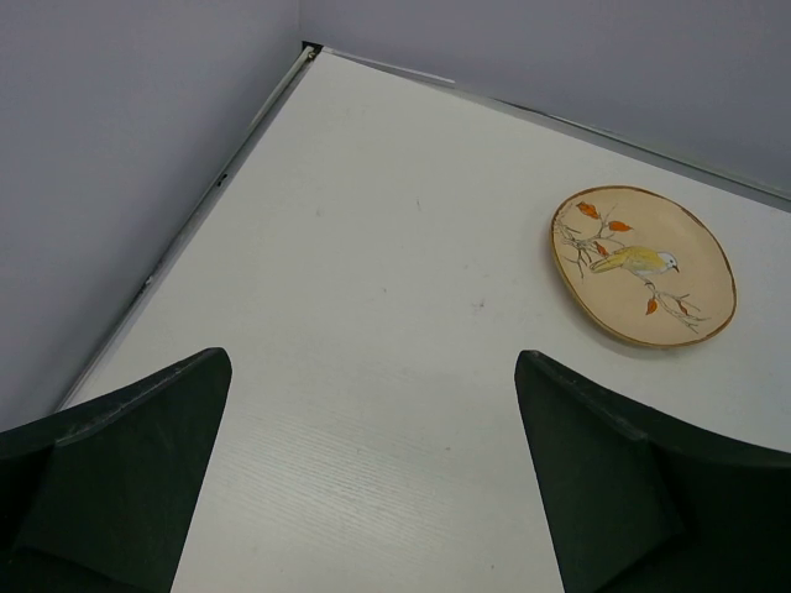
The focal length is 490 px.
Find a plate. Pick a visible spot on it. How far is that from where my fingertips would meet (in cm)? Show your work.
Where the fingertips would meet: pixel (372, 359), depth ≈ 14.9 cm
Plate: pixel (644, 266), depth ≈ 50.7 cm
Ahead = object depth − fingertip depth = 50.7 − 14.9 = 35.8 cm
Right of the fingertips ≈ 27.4 cm
Down from the fingertips ≈ -5.7 cm
Total distance = √(ahead² + right² + down²) = √(35.8² + 27.4² + (-5.7)²) = 45.4 cm
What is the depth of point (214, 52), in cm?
46.3
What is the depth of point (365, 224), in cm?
49.8
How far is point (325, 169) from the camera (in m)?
0.526
